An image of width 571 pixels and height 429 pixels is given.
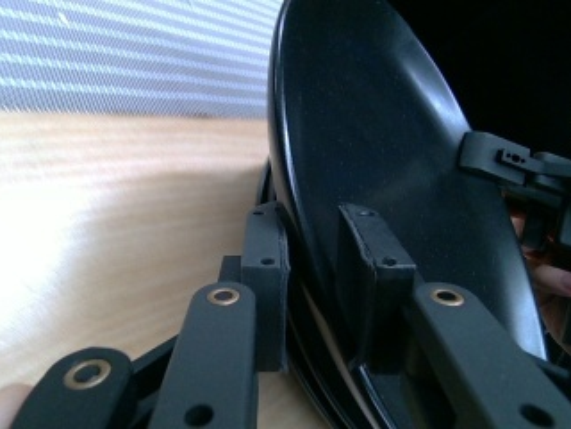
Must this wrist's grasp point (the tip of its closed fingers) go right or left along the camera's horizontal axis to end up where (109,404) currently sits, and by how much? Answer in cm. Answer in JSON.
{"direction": "left", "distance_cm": 3.0}

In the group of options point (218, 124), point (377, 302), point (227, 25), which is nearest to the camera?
point (377, 302)

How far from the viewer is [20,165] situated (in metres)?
0.143

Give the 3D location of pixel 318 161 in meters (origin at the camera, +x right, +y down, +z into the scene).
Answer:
(0.014, -0.022, 0.166)

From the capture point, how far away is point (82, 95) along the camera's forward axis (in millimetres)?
174

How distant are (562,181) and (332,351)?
0.715 feet

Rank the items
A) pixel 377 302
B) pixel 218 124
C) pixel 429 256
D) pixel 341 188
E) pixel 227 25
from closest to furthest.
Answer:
pixel 377 302, pixel 341 188, pixel 429 256, pixel 218 124, pixel 227 25

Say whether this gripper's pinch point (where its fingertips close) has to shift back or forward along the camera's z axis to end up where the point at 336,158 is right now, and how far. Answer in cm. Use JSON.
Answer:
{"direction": "forward", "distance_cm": 6.3}

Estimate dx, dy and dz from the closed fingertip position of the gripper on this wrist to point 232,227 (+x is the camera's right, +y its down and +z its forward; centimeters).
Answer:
(-3.5, 0.0, 9.0)

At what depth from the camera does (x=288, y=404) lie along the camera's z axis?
0.180m

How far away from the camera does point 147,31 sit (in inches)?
8.71

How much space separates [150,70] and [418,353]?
0.655 ft

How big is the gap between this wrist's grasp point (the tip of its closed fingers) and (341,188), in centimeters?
6.4

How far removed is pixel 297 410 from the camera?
0.596 ft

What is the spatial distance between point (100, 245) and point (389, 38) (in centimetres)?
18.6

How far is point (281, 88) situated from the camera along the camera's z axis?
0.110 meters

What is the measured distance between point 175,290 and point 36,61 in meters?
0.117

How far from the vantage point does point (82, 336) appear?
0.439ft

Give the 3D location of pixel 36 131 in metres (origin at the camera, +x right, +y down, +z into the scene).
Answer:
(-0.100, -0.033, 0.153)

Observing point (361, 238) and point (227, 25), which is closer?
point (361, 238)

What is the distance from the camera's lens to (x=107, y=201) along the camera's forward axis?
0.531ft

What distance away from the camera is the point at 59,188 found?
150 millimetres

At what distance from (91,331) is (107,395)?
9.8 cm

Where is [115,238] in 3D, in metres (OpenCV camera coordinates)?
(-0.070, 0.010, 0.157)

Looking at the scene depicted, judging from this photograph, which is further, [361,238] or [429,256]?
[429,256]

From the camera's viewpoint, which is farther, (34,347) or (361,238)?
(34,347)

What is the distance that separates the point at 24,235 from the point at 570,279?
0.897 ft
